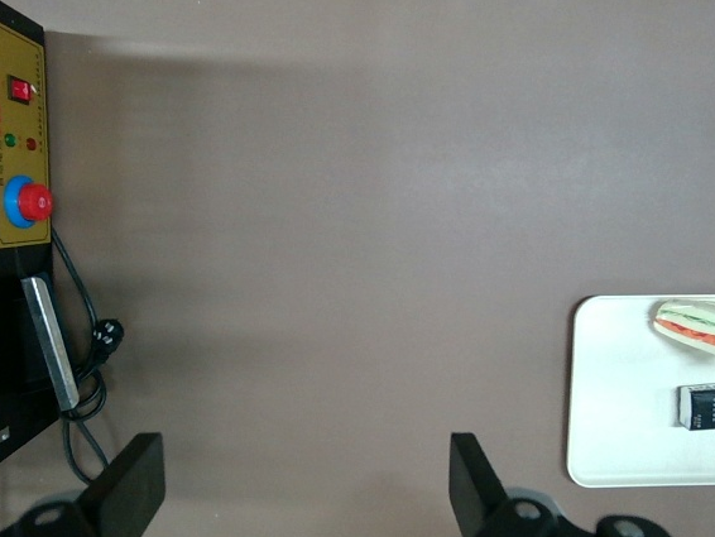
Query: Based on this photo, what's the distance between the spot at <206, 104> and the spot at <495, 417>? Use inches. Round it.
Result: approx. 21 in
Query: i need the depth for the spot at <154, 36>
Use inches. Round it.
Result: approx. 22 in
Query: For the log: distance between the spot at <545, 289> and the spot at <154, 36>? Use inches. Round it.
Result: approx. 22 in
Query: Now find how far the spot at <336, 33> is from the spot at <284, 382>. Use inches. Round it.
Result: approx. 17 in
